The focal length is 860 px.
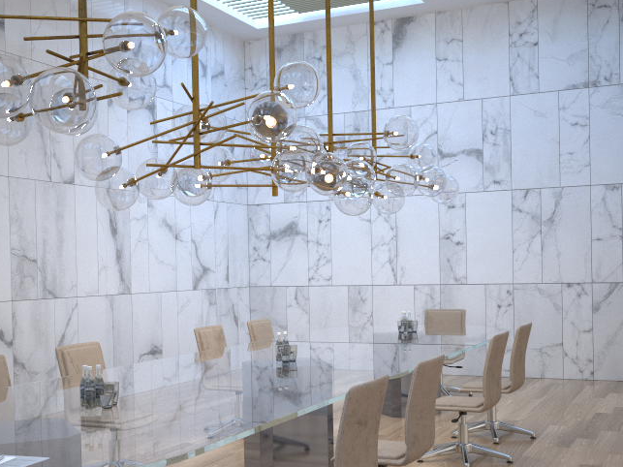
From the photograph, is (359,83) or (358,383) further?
(359,83)

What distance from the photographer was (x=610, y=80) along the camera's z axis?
436 inches

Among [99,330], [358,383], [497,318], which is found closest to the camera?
[358,383]

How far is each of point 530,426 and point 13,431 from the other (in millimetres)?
5487

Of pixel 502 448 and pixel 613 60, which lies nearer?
pixel 502 448

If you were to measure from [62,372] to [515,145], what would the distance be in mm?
7397

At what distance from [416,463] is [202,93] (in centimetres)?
711

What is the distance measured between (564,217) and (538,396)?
2.65 metres

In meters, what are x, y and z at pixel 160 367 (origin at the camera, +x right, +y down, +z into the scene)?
(-1.07, 0.95, 6.04)

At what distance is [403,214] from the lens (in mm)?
12148

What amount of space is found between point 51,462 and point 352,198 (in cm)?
322

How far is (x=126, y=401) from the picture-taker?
449 centimetres

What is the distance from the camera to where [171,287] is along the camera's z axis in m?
11.2

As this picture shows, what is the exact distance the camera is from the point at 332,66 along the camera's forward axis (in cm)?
1266

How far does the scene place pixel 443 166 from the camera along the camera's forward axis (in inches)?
470

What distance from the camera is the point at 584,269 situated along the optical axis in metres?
11.1

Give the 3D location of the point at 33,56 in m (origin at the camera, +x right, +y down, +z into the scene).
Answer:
(-2.91, -1.84, 9.05)

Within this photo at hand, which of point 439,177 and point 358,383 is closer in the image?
point 358,383

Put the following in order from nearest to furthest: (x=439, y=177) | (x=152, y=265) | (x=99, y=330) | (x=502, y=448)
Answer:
(x=502, y=448), (x=439, y=177), (x=99, y=330), (x=152, y=265)

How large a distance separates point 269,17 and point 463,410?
3226mm

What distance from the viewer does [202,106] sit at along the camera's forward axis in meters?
5.88

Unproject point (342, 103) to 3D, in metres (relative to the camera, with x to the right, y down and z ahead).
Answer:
(0.45, -1.88, 12.58)

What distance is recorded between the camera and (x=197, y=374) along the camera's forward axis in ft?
18.4
